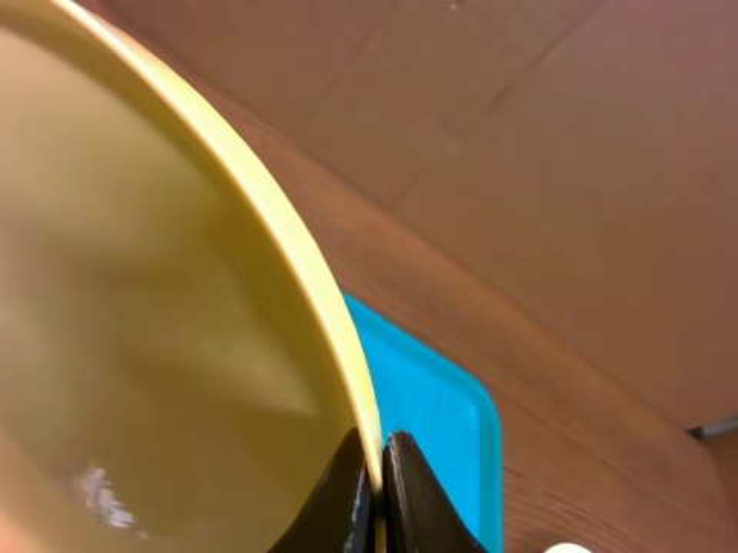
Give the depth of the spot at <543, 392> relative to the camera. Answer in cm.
Around 62.5 cm.
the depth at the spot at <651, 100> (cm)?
Around 51.0 cm.
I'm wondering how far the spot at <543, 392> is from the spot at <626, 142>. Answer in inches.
Around 12.3 in.
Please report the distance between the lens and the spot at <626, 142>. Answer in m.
Around 0.543 m.
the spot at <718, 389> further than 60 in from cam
No.
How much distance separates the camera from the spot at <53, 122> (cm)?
Around 10.9 cm.
